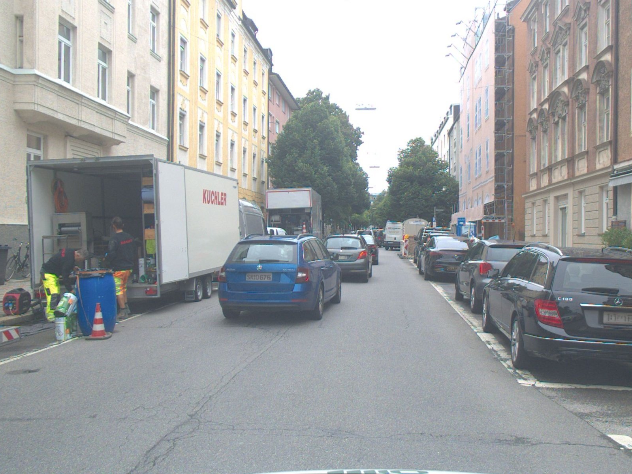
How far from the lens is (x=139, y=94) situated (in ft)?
93.6

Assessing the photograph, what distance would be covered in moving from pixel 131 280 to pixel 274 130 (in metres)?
51.7

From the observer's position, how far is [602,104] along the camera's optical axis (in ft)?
81.0

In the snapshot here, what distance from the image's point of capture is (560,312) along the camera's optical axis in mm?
6847

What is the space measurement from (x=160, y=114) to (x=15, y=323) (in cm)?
2114

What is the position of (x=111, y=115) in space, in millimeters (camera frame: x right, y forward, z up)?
(-7635, 24262, 4355)

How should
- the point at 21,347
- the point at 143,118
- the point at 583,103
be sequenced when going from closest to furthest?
the point at 21,347
the point at 583,103
the point at 143,118

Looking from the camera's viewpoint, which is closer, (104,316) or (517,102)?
(104,316)

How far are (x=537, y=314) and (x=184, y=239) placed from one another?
809 cm

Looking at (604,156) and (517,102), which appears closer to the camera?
(604,156)

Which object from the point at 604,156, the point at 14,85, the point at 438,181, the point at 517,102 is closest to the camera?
the point at 14,85

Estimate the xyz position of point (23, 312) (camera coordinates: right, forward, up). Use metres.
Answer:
(-5.35, 11.95, -1.31)

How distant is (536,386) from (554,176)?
2654 cm

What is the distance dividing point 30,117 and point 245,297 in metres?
12.6

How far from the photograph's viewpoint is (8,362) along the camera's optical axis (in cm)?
811

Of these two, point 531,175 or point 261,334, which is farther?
point 531,175

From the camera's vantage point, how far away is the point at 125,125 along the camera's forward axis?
25.6 meters

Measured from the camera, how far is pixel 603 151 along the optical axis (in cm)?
2432

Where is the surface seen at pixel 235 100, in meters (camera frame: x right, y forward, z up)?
(-5.84, 46.52, 9.43)

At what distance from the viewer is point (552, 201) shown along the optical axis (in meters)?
31.7

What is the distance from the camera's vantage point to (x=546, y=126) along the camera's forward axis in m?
33.0

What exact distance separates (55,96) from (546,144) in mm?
24506

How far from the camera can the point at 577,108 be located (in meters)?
27.6
